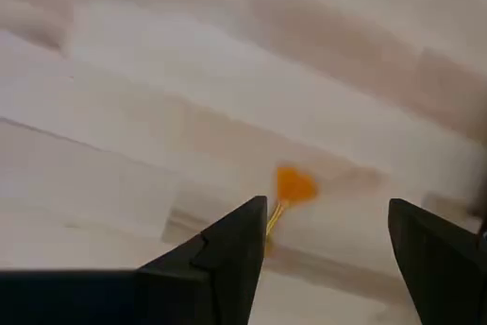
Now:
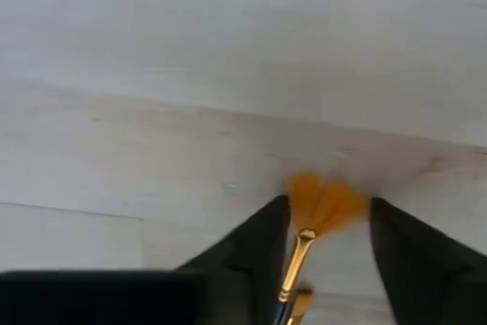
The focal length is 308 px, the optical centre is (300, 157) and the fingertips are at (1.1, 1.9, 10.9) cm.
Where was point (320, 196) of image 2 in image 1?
[297, 181]
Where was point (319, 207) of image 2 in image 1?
[295, 187]
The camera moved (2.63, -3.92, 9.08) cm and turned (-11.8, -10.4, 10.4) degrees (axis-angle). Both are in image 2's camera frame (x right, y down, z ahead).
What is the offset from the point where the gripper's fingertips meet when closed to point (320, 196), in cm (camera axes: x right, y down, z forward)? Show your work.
In image 1: (297, 181)
Lens distortion: small
Without the rotation = (297, 181) rotated by (11.8, 10.4, -10.4) degrees = (352, 112)
Shift in y = 112 - 196 = -84 px
Pixels from centre = 112 - 157 = -45 px
Depth = (focal length · move down - pixels from centre · move ahead) / shift = (308 · (-3.92) - (-45) · 9.08) / (-84) = (-1207.36 - (-408.6)) / (-84) = -798.76 / (-84) = 9.5 cm
Right of the camera = (x - centre x) · depth / focal length = (320 - 300) · 9.5 / 308 = 0.6 cm
Down from the camera = (y - centre y) · depth / focal length = (196 - 157) · 9.5 / 308 = 1.2 cm
Offset = (right, down, depth) - fingertips = (0.6, 1.2, 9.5) - (1.1, 1.9, 10.9) = (-0.5, -0.7, -1.4) cm
Is that point where the fingertips would close? maybe
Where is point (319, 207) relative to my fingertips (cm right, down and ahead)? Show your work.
In image 1: (295, 187)
Lens distortion: small
Without the rotation = (295, 187) rotated by (11.8, 10.4, -10.4) degrees = (351, 119)
Shift in y = 119 - 207 = -88 px
Pixels from centre = 119 - 157 = -38 px
Depth = (focal length · move down - pixels from centre · move ahead) / shift = (308 · (-3.92) - (-38) · 9.08) / (-88) = (-1207.36 - (-345.04)) / (-88) = -862.32 / (-88) = 9.8 cm
Right of the camera = (x - centre x) · depth / focal length = (319 - 300) · 9.8 / 308 = 0.6 cm
Down from the camera = (y - centre y) · depth / focal length = (207 - 157) · 9.8 / 308 = 1.6 cm
Offset = (right, down, depth) - fingertips = (0.6, 1.6, 9.8) - (1.1, 1.9, 10.9) = (-0.5, -0.3, -1.1) cm
Is that point where the fingertips would close? yes
